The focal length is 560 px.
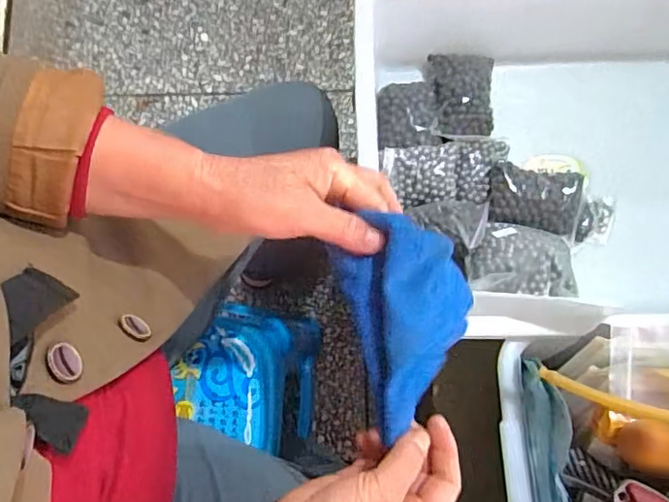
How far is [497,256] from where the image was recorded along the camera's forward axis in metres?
0.542

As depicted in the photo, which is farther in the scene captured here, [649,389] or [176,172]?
[649,389]

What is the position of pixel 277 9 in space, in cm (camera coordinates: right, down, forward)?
(-12.0, -50.3, 116.4)

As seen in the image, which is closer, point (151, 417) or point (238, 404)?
point (151, 417)

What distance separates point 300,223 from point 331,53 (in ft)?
2.940

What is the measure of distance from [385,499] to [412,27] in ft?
1.548

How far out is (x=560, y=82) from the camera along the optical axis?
2.149ft

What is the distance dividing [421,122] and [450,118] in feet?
0.105

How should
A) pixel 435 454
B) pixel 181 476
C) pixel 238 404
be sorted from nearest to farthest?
pixel 435 454, pixel 181 476, pixel 238 404

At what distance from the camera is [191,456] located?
1.470 feet

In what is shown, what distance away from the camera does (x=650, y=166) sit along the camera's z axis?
63.9 centimetres

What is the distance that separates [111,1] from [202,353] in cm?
92.1

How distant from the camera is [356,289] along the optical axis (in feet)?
1.224

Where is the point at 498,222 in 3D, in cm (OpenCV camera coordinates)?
(16.7, -2.9, 58.4)

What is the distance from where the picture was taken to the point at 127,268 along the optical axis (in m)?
0.422

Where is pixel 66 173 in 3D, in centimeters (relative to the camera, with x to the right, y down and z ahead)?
(-16.5, -4.7, 33.2)

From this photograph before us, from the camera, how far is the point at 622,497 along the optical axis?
385mm

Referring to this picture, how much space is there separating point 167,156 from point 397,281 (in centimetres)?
16.3

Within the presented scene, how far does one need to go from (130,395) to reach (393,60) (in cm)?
46.6

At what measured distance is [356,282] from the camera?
1.222 feet

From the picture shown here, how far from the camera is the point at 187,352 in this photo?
1.838 feet

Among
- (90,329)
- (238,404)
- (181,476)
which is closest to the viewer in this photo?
(90,329)
